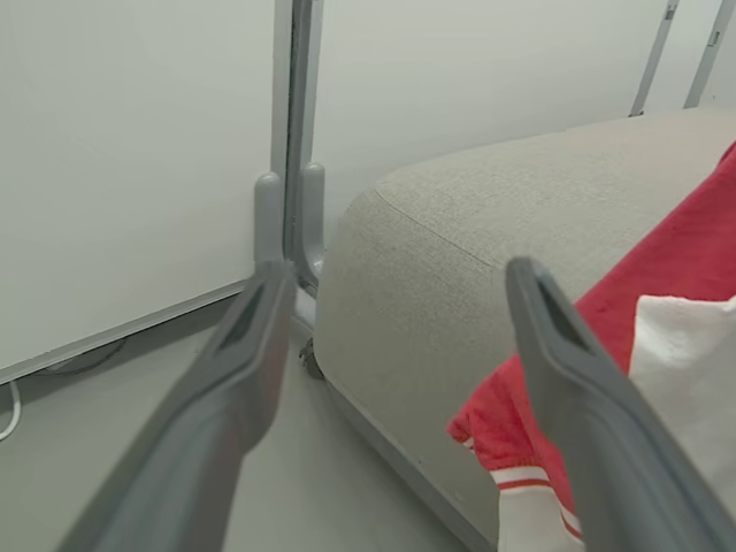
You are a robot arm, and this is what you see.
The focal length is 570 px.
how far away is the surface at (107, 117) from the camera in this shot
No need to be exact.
61 centimeters

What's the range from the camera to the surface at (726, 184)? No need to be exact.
18 centimeters

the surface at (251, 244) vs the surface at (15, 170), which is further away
the surface at (251, 244)

